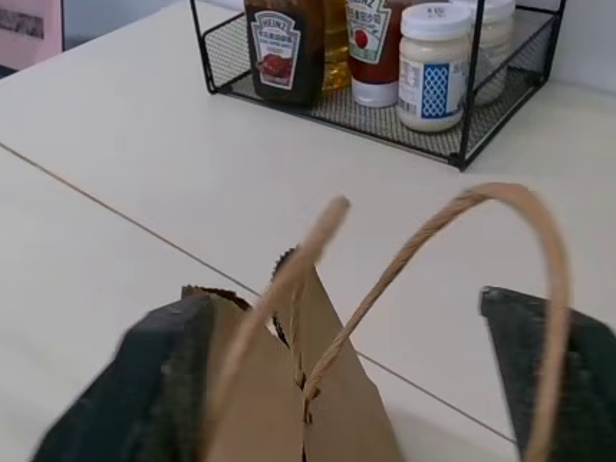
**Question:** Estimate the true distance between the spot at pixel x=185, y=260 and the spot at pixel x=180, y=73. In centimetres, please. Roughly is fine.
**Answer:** roughly 33 cm

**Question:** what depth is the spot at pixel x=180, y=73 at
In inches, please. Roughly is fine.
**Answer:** Close to 26 in.

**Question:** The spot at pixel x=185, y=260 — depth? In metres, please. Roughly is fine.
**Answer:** 0.41 m from the camera.

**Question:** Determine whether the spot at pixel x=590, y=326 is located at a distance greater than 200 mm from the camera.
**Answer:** no

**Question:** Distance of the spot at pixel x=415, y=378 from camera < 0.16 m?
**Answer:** no

